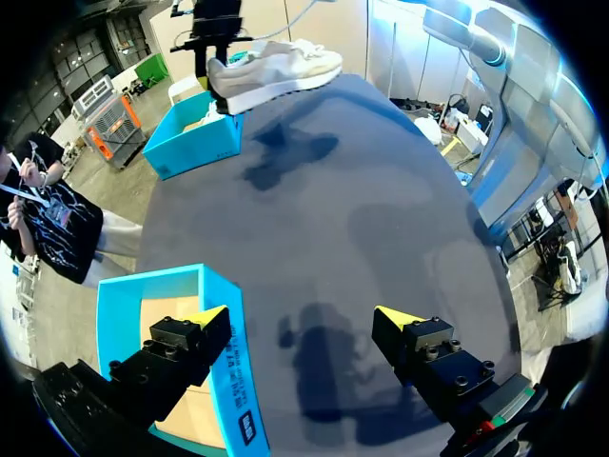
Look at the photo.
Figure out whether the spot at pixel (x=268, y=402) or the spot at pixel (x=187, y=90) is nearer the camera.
the spot at pixel (x=268, y=402)
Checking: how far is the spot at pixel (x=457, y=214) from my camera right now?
40.6 cm
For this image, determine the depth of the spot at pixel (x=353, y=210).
43.5 cm
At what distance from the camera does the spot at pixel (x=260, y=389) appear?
27.7 cm
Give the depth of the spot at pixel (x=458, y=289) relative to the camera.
32.4 cm
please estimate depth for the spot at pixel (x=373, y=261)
37.8 cm
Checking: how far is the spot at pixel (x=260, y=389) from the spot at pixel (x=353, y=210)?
41.4 cm
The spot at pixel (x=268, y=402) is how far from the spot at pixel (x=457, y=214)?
59.7 cm
